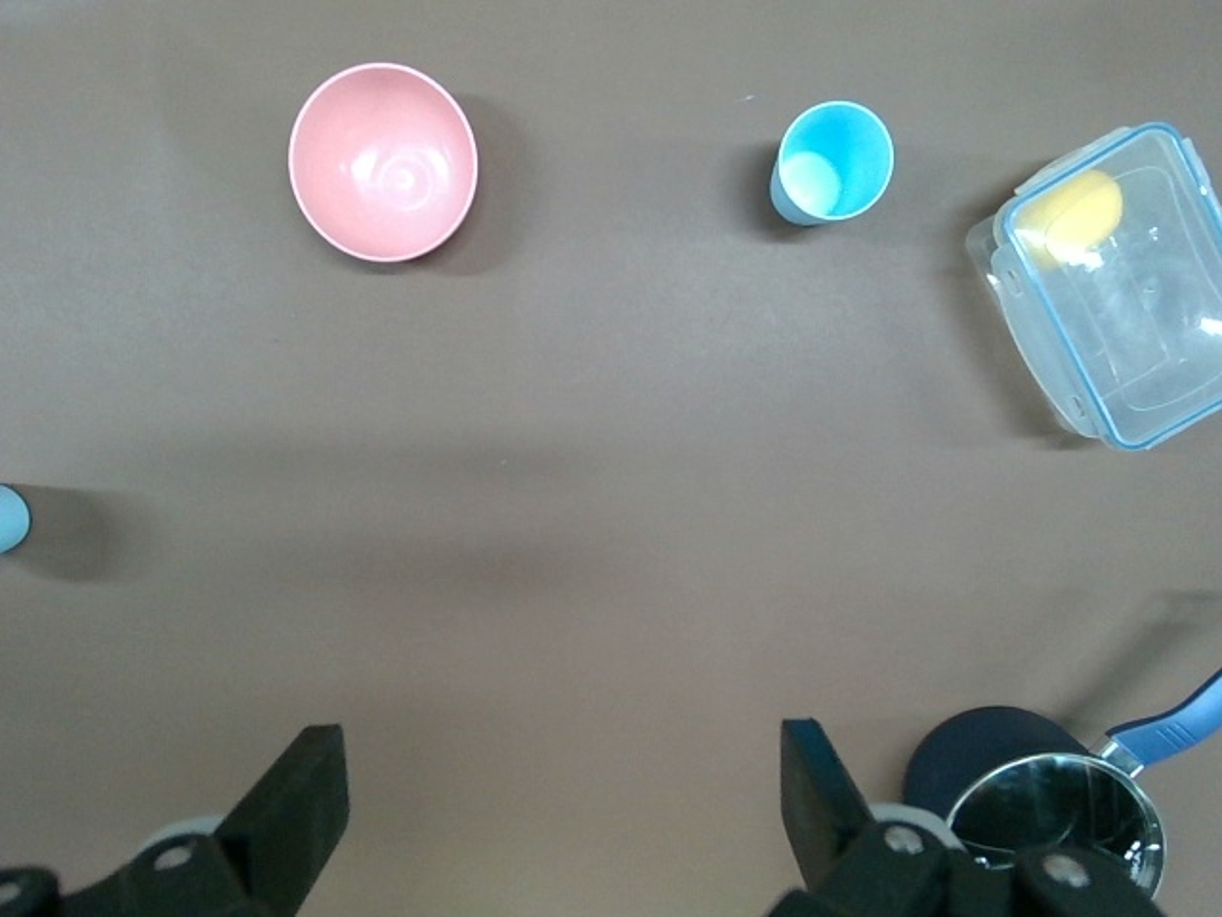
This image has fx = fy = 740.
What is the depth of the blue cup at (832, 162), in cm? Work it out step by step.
Real size ≈ 8.7 cm
Edge pixels: (832, 102), (832, 220)
Apparent size = 220 − 102 = 118 px
Depth = focal length × real size ÷ apparent size = 740 × 8.7 ÷ 118 = 54.6 cm
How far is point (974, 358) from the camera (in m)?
0.584
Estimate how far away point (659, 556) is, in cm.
61.2
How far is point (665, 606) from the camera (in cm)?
61.8
